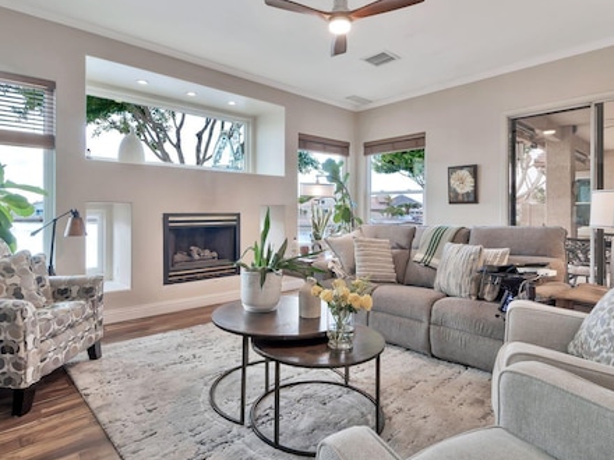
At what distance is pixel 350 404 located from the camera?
2.21 m

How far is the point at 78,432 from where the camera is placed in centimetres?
197

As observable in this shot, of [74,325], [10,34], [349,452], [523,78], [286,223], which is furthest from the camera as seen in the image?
[286,223]

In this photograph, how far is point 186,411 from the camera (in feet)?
7.08

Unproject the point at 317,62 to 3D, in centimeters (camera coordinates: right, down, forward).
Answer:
(12, -194, 424)

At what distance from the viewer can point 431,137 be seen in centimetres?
514

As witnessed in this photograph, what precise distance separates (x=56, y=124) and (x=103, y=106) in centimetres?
95

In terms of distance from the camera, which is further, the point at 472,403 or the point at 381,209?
the point at 381,209

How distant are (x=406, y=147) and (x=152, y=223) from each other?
11.9ft

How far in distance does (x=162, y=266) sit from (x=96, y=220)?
84cm

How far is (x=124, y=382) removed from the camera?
8.19ft

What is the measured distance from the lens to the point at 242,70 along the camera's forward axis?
14.9 ft

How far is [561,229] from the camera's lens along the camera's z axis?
10.2ft

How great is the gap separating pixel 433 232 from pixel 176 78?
3.17m

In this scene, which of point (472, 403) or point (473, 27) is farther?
point (473, 27)

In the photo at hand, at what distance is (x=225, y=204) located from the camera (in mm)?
4647

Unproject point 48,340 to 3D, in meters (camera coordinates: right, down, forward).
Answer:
(-1.55, 0.66, 2.31)

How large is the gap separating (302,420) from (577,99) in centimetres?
415

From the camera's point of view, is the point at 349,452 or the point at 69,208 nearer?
the point at 349,452

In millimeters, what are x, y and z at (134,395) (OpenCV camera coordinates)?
(-1037, 990, 2332)

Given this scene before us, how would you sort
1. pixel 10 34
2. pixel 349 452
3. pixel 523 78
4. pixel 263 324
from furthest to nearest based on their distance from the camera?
pixel 523 78, pixel 10 34, pixel 263 324, pixel 349 452

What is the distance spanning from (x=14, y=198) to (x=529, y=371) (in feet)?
11.4

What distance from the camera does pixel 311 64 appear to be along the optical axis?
171 inches
